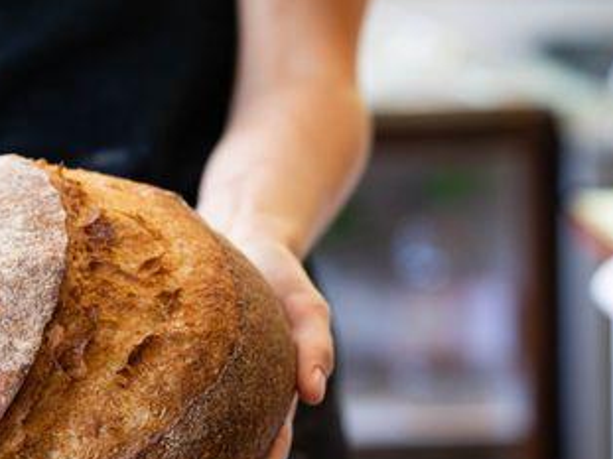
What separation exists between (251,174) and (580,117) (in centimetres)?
173

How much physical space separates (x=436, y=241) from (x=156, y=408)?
2174mm

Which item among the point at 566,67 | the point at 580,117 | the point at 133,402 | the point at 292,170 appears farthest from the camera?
the point at 566,67

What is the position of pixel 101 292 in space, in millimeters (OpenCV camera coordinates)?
(-125, 38, 950)

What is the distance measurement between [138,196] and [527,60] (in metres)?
3.09

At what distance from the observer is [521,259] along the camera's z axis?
9.69 ft

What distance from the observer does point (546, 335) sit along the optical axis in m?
2.97

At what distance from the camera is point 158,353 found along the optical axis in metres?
0.94

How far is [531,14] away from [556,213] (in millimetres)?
1279

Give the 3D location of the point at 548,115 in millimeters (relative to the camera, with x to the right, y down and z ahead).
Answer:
(441, -208, 2881)

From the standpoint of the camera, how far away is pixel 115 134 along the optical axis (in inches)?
52.2

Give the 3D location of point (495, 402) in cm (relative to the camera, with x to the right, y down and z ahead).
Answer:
(36, 33, 305)

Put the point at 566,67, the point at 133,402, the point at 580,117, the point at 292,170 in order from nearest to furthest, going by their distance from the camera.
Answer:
the point at 133,402, the point at 292,170, the point at 580,117, the point at 566,67

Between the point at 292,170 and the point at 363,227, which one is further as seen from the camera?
the point at 363,227

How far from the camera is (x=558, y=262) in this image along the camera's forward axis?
292cm

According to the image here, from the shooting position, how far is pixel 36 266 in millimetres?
913

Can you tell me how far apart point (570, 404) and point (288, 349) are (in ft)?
6.59

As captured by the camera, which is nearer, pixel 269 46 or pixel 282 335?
pixel 282 335

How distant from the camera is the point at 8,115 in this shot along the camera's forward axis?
133 centimetres

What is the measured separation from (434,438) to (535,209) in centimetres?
48

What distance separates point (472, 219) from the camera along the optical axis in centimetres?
306

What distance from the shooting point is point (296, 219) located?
1.18 metres

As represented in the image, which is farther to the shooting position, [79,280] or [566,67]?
[566,67]
